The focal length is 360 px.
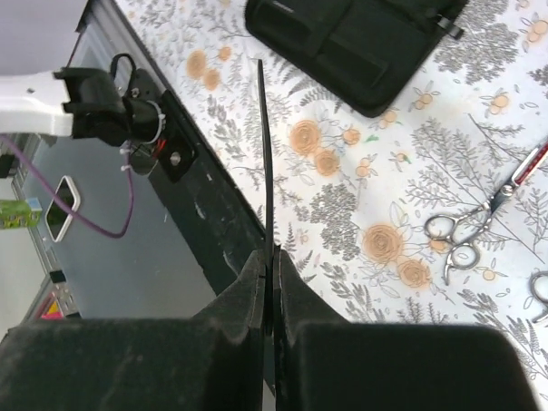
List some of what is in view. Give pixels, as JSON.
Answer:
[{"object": "comb", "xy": [266, 152]}]

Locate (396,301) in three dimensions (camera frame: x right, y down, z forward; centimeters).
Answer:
(12.3, 9.7, 35.8)

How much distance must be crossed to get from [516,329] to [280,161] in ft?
0.94

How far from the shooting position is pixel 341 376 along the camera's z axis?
30 mm

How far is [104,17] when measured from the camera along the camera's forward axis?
2.119 feet

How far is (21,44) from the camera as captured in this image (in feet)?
2.15

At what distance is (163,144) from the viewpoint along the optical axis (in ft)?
1.81

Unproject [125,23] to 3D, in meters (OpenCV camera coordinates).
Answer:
(-0.254, -0.312, 0.610)

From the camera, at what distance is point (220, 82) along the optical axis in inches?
19.10

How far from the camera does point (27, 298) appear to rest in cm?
213.6

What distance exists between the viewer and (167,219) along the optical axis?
0.56 meters

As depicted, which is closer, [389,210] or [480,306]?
[480,306]

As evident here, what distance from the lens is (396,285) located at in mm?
357

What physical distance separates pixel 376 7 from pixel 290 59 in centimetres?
10.2

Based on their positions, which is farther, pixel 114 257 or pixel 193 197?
pixel 114 257

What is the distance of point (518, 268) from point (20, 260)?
2.69m

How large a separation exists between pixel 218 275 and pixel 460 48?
0.39 metres

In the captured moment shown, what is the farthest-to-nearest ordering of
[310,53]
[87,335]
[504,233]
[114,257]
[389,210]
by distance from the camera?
[114,257]
[310,53]
[389,210]
[504,233]
[87,335]
